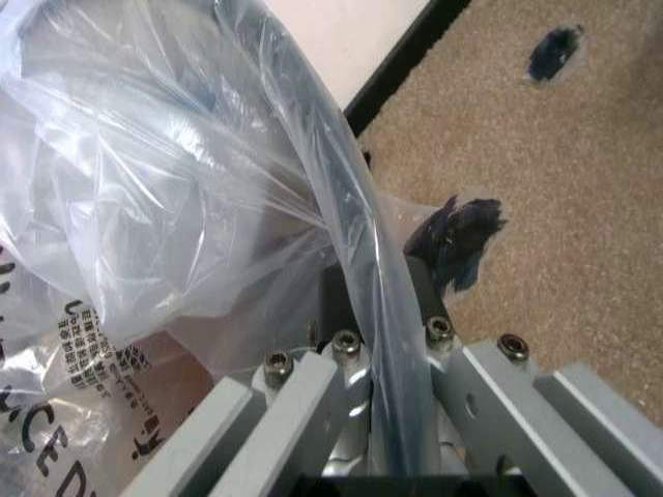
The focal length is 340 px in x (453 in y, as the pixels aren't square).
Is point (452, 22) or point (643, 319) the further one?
point (452, 22)

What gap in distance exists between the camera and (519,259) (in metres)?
0.38

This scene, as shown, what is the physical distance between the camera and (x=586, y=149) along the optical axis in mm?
361

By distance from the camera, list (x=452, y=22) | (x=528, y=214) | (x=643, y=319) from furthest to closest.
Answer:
(x=452, y=22)
(x=528, y=214)
(x=643, y=319)

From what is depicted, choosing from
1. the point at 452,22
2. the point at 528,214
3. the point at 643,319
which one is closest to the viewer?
the point at 643,319

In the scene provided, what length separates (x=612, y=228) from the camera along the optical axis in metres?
0.34

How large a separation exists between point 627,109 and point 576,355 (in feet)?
0.66

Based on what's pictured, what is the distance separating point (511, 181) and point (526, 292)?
0.10 m

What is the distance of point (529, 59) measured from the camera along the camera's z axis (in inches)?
16.30

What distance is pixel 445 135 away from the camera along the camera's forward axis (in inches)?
18.29

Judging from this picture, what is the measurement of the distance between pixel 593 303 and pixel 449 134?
0.751 ft

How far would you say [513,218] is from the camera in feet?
1.29

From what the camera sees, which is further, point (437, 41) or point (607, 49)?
point (437, 41)

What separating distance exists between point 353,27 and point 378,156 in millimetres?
146

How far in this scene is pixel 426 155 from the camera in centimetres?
47.7

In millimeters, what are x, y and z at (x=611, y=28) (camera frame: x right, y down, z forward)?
(314, -185, 367)

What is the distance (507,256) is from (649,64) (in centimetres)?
19.8

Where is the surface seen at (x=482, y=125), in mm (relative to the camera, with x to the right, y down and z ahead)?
(201, -123, 436)

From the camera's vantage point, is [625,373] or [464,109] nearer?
[625,373]

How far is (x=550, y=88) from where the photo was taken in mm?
394

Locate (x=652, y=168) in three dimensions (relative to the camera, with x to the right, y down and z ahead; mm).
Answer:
(318, -61, 325)

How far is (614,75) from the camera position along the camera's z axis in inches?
14.10

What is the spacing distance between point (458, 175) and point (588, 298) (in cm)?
18.0
